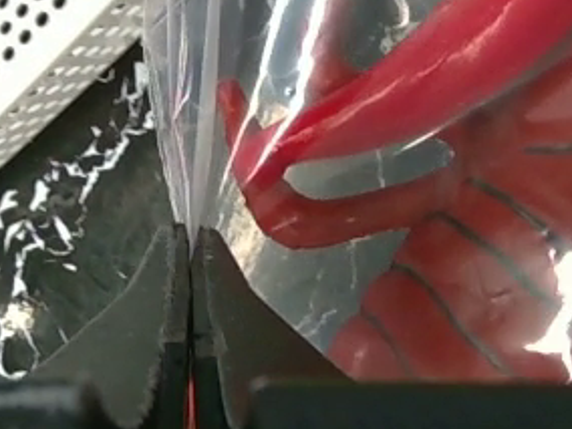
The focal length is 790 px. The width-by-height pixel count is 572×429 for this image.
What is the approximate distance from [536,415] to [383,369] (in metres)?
0.170

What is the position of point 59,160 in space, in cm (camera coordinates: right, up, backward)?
(-10.2, 2.4, -34.6)

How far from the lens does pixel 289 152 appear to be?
0.147 metres

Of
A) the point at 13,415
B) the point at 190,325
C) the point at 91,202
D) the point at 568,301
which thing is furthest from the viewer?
the point at 91,202

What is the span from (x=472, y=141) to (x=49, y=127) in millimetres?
222

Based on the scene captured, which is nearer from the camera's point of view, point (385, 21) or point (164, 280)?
point (164, 280)

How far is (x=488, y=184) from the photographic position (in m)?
0.191

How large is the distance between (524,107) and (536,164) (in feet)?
0.046

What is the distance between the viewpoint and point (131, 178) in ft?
1.094

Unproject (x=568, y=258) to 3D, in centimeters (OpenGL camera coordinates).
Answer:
(6.7, -1.0, -19.9)

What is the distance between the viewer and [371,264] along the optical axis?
0.656 feet

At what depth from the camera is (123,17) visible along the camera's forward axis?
0.265m

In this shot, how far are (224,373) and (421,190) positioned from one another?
0.109 metres

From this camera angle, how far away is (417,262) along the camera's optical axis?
7.88 inches

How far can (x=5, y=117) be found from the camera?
27.2 centimetres

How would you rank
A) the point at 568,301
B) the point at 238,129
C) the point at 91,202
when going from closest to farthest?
the point at 238,129, the point at 568,301, the point at 91,202

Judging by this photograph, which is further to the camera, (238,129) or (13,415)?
(238,129)

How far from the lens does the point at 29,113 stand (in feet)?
0.956

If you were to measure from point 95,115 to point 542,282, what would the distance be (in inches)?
8.19

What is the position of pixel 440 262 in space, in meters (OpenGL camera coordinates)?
(0.037, -0.011, -0.200)

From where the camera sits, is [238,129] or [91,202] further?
[91,202]

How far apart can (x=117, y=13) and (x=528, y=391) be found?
0.795ft

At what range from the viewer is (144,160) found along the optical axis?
0.331 metres
